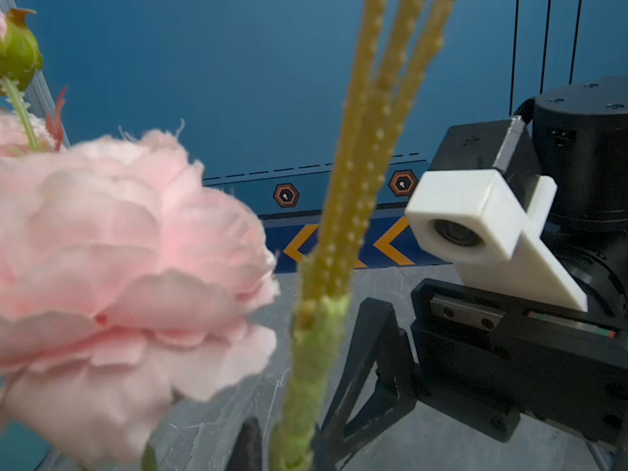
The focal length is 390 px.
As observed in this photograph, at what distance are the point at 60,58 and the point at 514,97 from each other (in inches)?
28.04

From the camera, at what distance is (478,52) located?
1.788 feet

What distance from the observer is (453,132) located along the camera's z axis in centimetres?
16.3

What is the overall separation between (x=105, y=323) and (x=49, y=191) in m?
0.025

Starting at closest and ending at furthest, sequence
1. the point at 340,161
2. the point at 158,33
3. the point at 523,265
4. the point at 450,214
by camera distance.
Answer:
the point at 340,161 → the point at 450,214 → the point at 523,265 → the point at 158,33

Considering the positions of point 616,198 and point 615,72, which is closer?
point 616,198

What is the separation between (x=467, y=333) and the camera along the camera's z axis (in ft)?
0.690

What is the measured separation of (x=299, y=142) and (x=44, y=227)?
22.96 inches

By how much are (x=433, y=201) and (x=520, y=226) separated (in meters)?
0.032

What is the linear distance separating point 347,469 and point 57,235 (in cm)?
38.1

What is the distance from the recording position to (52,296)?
2.55 inches

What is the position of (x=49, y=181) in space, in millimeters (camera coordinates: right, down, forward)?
(-48, -9, 65)

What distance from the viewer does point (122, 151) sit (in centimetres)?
7.5

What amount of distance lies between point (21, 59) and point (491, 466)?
433 mm

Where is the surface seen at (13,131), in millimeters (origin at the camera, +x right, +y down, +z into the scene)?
(-111, -36, 131)

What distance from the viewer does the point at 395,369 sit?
8.93 inches

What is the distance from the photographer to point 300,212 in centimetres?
68.6

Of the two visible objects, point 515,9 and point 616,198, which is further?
point 515,9

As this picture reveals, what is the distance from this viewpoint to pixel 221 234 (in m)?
0.075

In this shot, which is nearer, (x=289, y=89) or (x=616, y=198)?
(x=616, y=198)

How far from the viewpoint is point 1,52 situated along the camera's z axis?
12.5 cm

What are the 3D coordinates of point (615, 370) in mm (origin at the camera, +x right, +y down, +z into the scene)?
(107, 45, 153)

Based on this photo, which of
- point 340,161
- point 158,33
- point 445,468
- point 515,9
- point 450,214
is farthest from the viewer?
point 158,33
